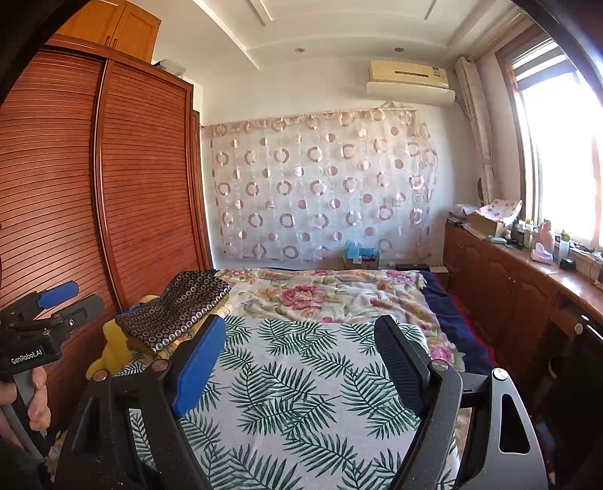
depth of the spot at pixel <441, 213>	6.3 feet
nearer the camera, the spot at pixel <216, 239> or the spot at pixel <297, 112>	The spot at pixel <297, 112>
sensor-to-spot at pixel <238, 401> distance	1.1 feet
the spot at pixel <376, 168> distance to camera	6.3 feet
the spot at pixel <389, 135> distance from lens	5.9 feet
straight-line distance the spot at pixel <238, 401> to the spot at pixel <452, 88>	8.7 feet
